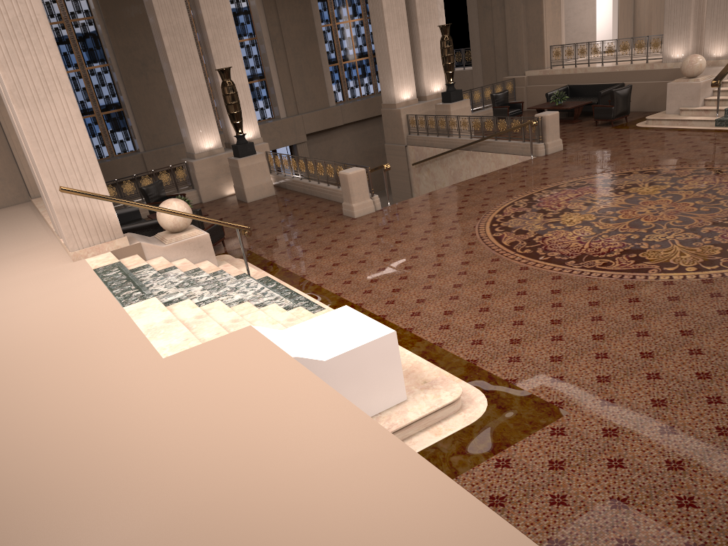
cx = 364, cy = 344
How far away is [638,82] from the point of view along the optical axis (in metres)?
15.8

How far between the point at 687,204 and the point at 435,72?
34.0 ft

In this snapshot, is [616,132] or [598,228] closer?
[598,228]

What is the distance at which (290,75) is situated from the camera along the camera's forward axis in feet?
72.7

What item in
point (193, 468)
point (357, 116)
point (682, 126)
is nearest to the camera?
point (193, 468)

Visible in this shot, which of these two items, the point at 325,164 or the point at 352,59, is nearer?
the point at 325,164

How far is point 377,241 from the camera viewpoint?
999 centimetres

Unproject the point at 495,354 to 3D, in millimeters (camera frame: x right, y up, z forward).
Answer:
(1283, -93, 6124)

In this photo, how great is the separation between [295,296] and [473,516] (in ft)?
18.1

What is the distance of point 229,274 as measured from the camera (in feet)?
27.2

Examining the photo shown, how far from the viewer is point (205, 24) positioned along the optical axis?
46.1 ft

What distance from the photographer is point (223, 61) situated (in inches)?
571

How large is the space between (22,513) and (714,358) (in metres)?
5.36

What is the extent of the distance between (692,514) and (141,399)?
12.2 feet

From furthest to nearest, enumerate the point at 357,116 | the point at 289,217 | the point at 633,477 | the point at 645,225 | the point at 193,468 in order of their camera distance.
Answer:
1. the point at 357,116
2. the point at 289,217
3. the point at 645,225
4. the point at 633,477
5. the point at 193,468

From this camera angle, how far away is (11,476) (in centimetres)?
381

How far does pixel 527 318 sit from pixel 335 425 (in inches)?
143

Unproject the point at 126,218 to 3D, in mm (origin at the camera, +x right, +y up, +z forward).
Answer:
(-4763, 2530, 12546)

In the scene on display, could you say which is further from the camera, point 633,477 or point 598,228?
point 598,228

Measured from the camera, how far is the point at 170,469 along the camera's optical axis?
3598 millimetres

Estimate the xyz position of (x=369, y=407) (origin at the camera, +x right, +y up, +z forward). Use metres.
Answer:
(0.04, -0.52, 5.19)

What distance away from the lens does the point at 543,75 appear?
1836cm

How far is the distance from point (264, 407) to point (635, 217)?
7051mm
